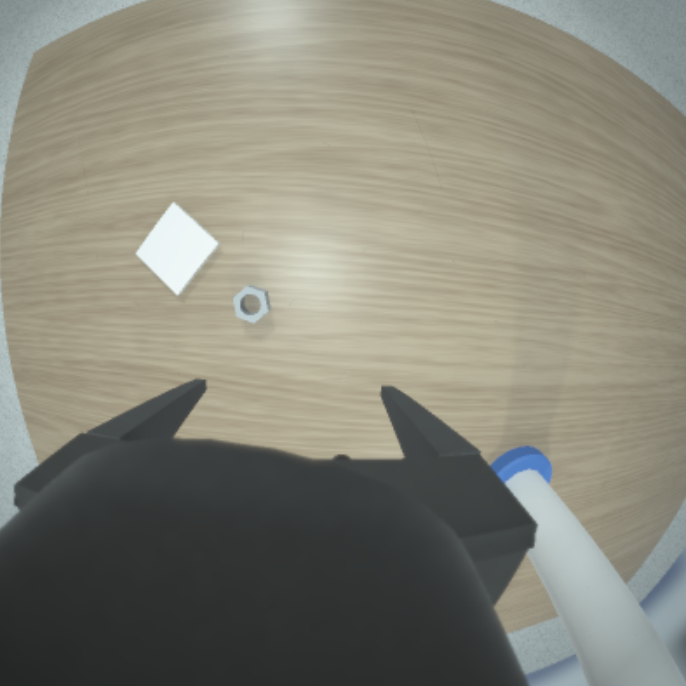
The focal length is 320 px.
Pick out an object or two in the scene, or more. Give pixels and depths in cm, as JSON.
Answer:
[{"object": "tile", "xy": [176, 248], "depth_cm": 23.2}, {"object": "nut", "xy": [242, 307], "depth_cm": 24.6}]

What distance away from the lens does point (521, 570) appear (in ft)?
1.190

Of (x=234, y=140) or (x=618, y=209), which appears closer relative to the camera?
(x=234, y=140)

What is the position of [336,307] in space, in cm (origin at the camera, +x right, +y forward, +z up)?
(-0.5, 25.6, 2.8)

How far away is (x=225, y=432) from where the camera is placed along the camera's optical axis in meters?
0.281

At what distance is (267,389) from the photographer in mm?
271

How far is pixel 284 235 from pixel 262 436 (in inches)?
6.97

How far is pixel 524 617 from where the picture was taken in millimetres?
418

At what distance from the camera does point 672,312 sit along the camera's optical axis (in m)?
0.271

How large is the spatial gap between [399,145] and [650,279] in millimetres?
333

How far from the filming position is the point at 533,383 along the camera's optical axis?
281 millimetres

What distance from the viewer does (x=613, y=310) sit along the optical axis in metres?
0.267

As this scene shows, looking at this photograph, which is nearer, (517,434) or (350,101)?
(350,101)

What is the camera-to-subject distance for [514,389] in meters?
0.282

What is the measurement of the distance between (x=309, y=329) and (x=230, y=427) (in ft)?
0.388

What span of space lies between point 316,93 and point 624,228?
1.111 feet

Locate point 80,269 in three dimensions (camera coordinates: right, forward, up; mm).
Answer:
(-251, 235, 74)
